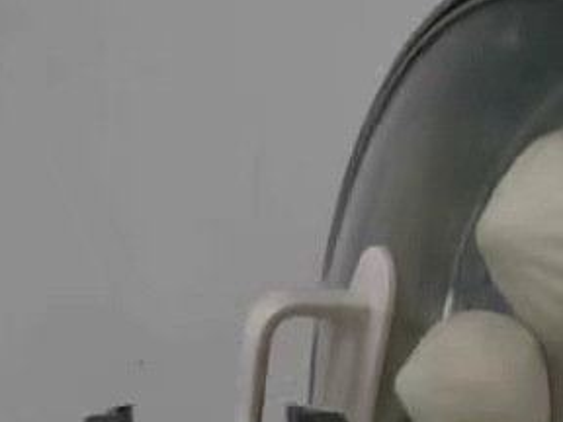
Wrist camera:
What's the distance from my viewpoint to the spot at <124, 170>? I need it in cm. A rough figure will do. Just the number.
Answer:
51
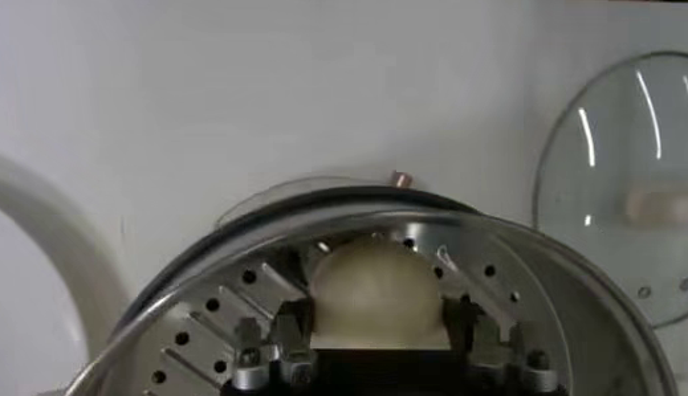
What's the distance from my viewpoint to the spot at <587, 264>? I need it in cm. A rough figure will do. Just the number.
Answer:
18
